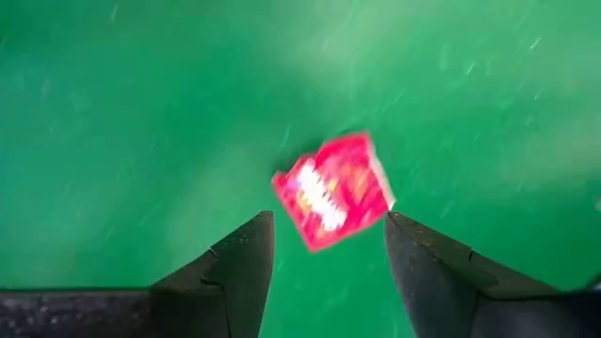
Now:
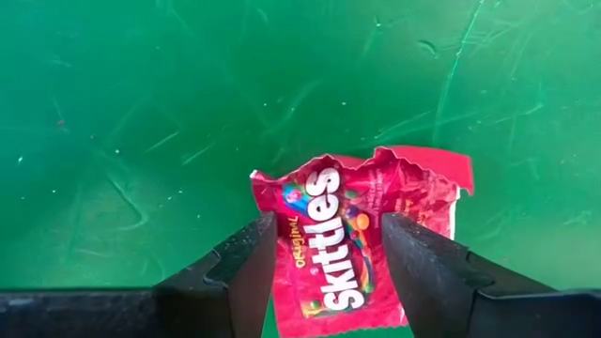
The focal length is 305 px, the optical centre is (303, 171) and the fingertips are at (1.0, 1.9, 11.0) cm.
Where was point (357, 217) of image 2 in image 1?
[330, 181]
